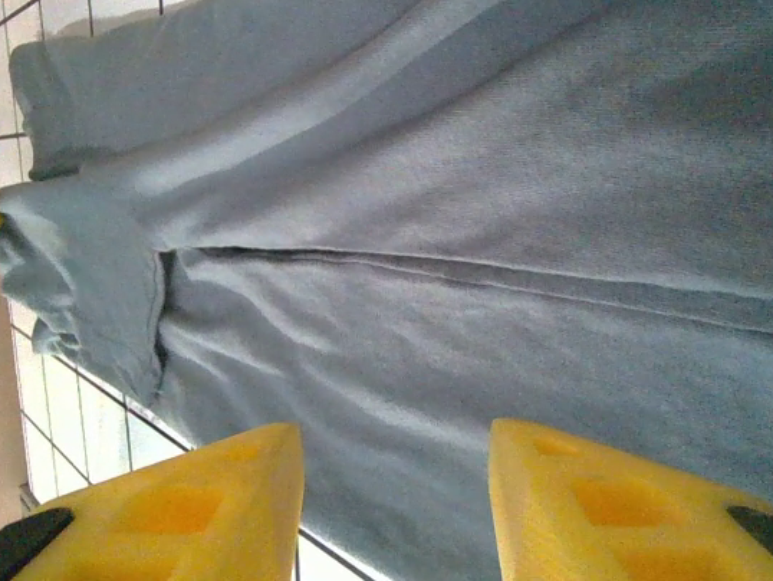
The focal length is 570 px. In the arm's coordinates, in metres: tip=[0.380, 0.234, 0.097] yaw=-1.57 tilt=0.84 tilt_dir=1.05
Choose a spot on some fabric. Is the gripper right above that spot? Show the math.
Fabric: pixel (487, 163)
Going straight down, the gripper lands at: (608, 348)
Gap right in the picture ≈ -0.034 m
Gap up in the picture ≈ 0.051 m
Picture right, in the arm's axes = (cos(yaw), sin(yaw)) = (cos(-1.57), sin(-1.57)) = (0.001, -1.000)
Picture up, in the arm's axes = (-sin(yaw), cos(yaw)) = (1.000, 0.001)
Move = gap right × picture right + gap up × picture up = -0.034 × (0.001, -1.000) + 0.051 × (1.000, 0.001) = (0.051, 0.034) m
Target = tip + move = (0.380, 0.234) + (0.051, 0.034) = (0.431, 0.268) m
Length of the move = √(0.051² + 0.034²) = 0.061 m
Lined up (within 0.02 m)? 0.061 ≥ 0.02, so no
